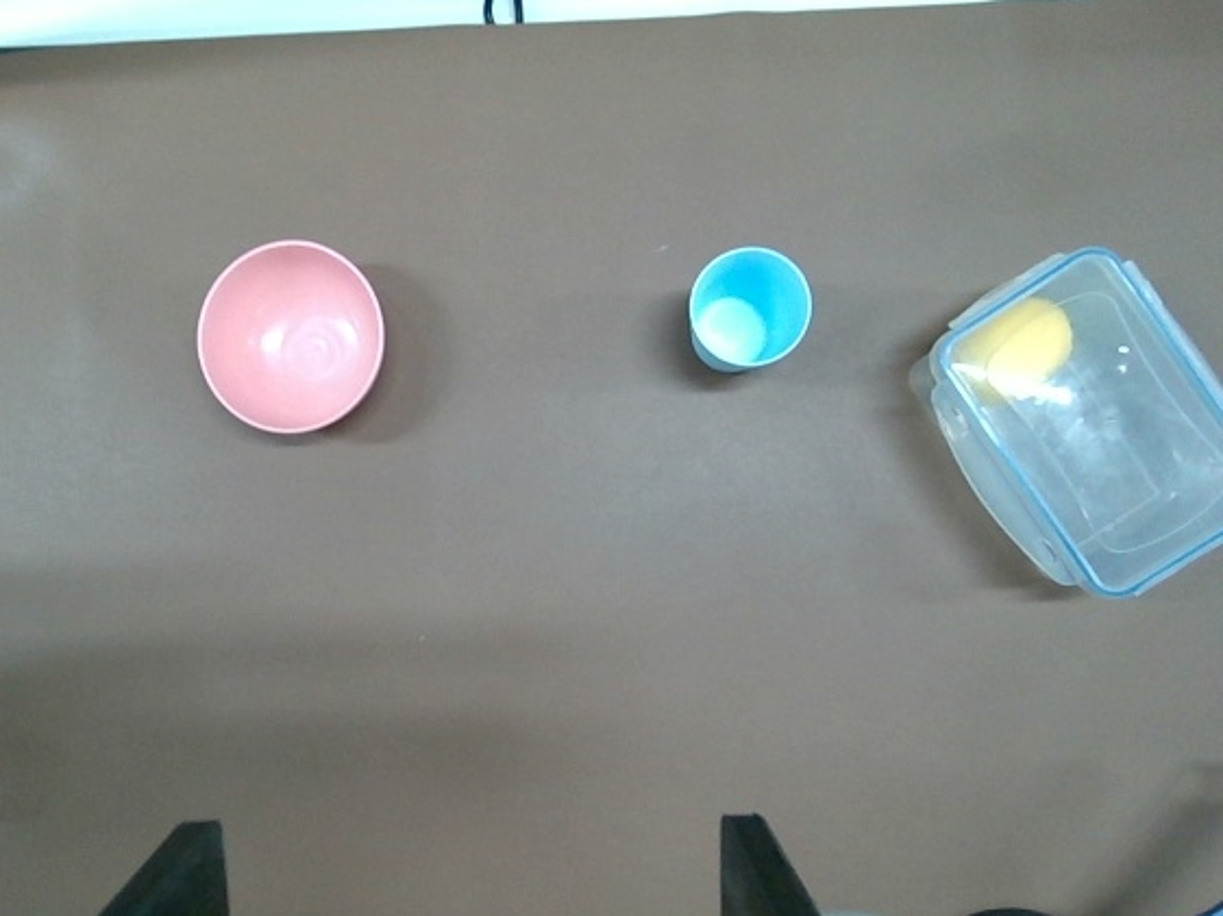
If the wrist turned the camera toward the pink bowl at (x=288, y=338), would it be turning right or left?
left
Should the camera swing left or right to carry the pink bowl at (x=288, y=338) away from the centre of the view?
right
